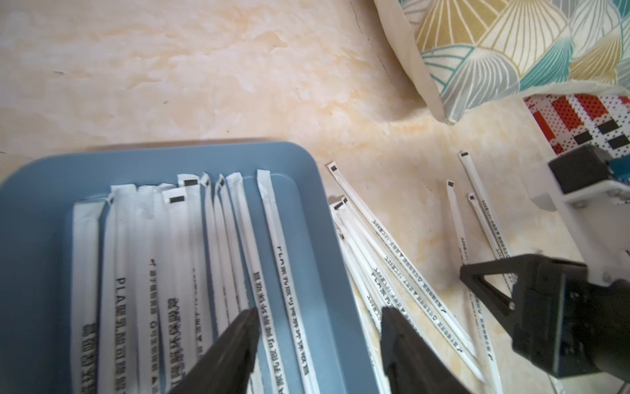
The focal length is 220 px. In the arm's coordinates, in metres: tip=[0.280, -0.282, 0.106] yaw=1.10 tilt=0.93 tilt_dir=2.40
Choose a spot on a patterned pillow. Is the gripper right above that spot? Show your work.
Patterned pillow: at (497, 50)
Where the gripper would land: (278, 310)
Offset right in the image ≈ 0.160 m
Offset up in the image ≈ 0.198 m
Image right, in the arm's axes = (cos(yaw), sin(yaw)) = (cos(1.10), sin(1.10)) = (0.454, 0.891)
Image up, in the arm's axes = (-sin(yaw), cos(yaw)) = (-0.891, 0.454)
Move = offset right * image right + offset up * image up = 0.160 * (0.454, 0.891) + 0.198 * (-0.891, 0.454) = (-0.104, 0.232) m
Goal = tip + move = (0.280, -0.282) + (-0.104, 0.232) = (0.176, -0.050) m
Distance to move = sqrt((-0.104)^2 + 0.232^2) = 0.254 m
Lined up (within 0.02 m)? 0.254 >= 0.02, so no
